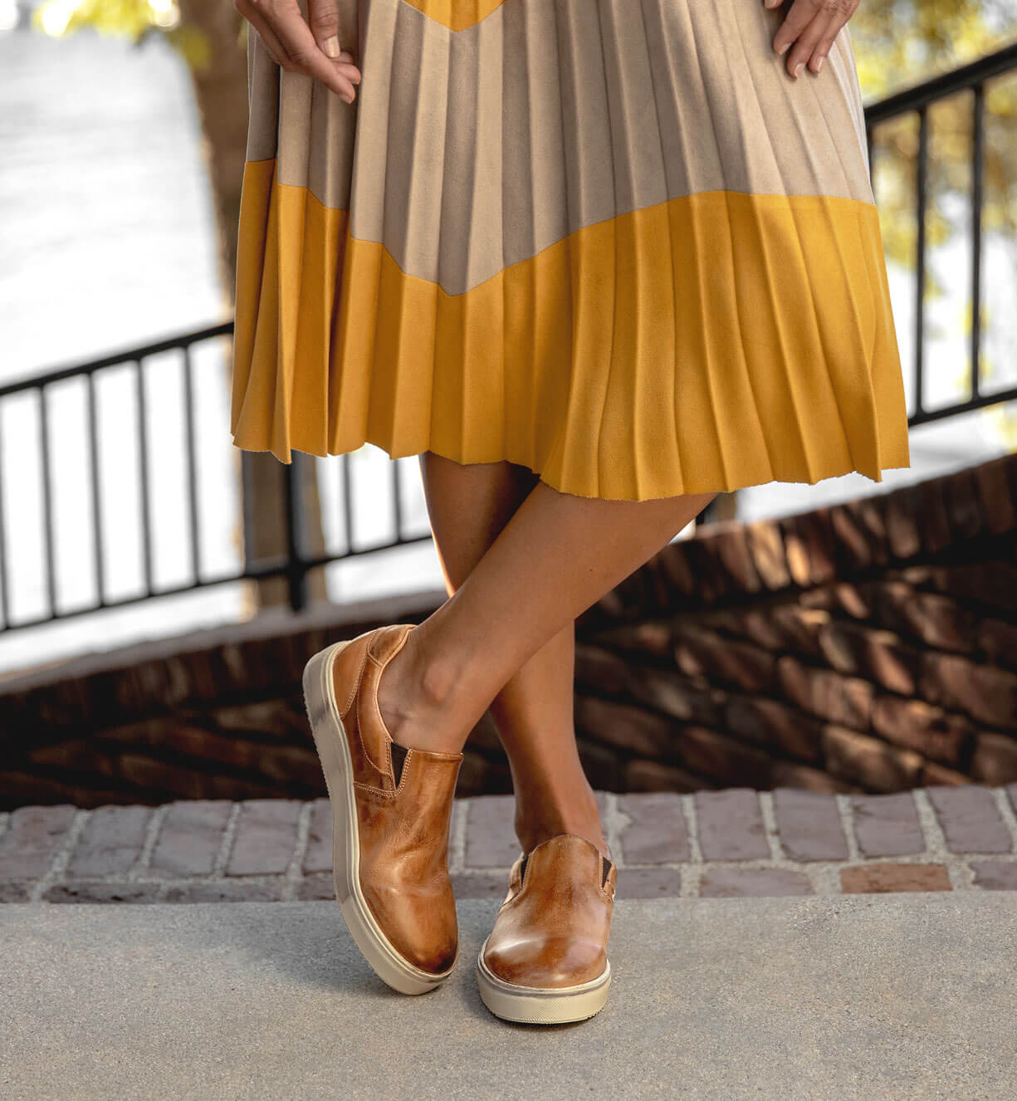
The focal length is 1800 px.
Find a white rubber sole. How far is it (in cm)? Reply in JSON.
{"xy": [349, 834], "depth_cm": 148.5}
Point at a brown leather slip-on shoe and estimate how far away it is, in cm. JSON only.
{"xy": [383, 818], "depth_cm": 148.2}
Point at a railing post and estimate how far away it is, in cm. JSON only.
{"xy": [295, 534], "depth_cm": 331.8}
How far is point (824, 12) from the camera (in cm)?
138.4
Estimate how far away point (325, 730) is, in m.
1.521
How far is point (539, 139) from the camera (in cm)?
144.3
